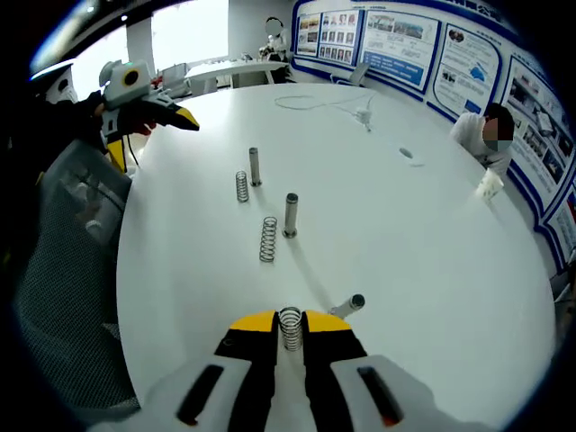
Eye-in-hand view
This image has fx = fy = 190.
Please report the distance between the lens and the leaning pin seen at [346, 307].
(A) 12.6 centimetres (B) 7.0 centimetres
(A)
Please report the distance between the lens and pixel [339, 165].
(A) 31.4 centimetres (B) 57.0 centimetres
(A)
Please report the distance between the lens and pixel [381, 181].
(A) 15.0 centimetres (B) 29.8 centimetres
(B)
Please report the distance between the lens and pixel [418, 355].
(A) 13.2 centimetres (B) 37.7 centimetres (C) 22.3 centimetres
(A)
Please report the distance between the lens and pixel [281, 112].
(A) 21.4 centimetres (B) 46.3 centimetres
(B)
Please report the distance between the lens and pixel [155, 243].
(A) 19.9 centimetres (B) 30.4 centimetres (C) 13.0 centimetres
(A)
